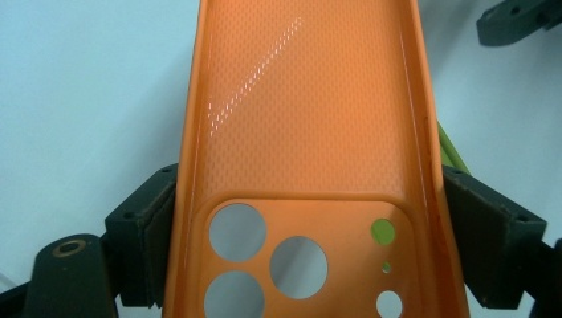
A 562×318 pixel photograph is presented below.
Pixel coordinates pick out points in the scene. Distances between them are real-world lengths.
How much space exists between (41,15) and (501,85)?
0.336m

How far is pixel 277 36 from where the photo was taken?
0.112 metres

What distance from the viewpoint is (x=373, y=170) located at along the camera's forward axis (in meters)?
0.092

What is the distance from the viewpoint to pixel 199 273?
0.270 ft

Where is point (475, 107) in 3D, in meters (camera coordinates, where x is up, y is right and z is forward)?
(0.036, 0.136, 0.200)

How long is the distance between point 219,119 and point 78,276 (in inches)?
2.28

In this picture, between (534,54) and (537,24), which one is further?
(534,54)

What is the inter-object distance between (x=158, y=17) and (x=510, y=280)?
24.2 centimetres

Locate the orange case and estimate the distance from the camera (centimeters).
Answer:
[305,133], 9.7 centimeters

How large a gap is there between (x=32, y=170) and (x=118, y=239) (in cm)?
15.8

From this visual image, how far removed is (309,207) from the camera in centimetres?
8.9

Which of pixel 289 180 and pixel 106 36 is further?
pixel 106 36

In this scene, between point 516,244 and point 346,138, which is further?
point 346,138

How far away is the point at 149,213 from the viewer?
0.067m

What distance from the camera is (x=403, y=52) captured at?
107 mm

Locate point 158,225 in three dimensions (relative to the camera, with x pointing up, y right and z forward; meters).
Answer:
(-0.016, -0.030, 0.070)

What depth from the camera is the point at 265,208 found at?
88 millimetres

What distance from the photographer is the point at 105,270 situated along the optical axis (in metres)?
0.056
